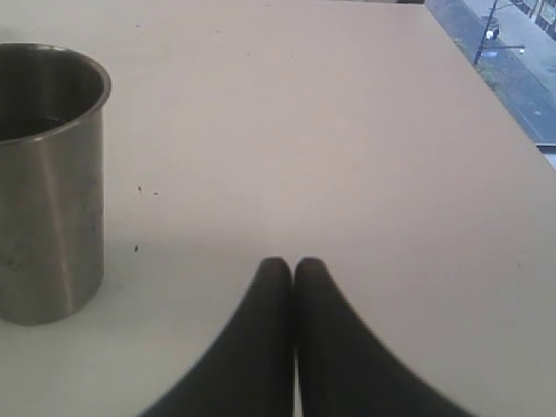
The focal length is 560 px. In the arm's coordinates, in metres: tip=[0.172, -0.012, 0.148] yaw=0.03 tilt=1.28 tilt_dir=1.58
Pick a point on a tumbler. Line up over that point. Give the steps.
Tumbler: at (13, 179)
Where the gripper would land: below the image
Error right in the image ≈ -0.106 m
Error up in the image ≈ 0.110 m
Image right, in the arm's axes = (cos(yaw), sin(yaw)) = (cos(0.03), sin(0.03)) = (1.000, 0.030)
Image up, in the arm's axes = (-sin(yaw), cos(yaw)) = (-0.030, 1.000)
Move = error right · image right + error up · image up = -0.106 · (1.000, 0.030) + 0.110 · (-0.030, 1.000) = (-0.109, 0.107) m
New position = tip + move = (0.172, -0.012) + (-0.109, 0.107) = (0.063, 0.095) m
Length of the move = √((-0.109)² + 0.107²) = 0.153 m
Already lined up (within 0.02 m)? 0.153 ≥ 0.02, so no
